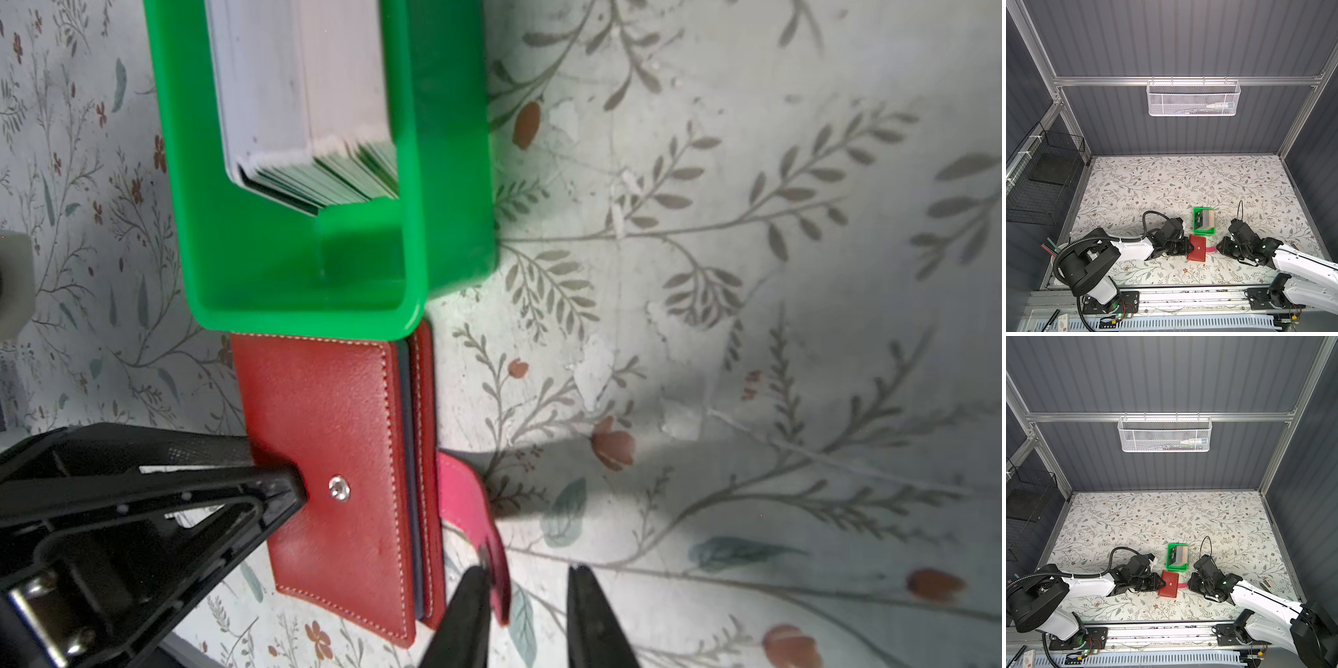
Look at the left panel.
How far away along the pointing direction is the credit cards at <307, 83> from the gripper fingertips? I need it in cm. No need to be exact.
4cm
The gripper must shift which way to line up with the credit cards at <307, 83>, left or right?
Left
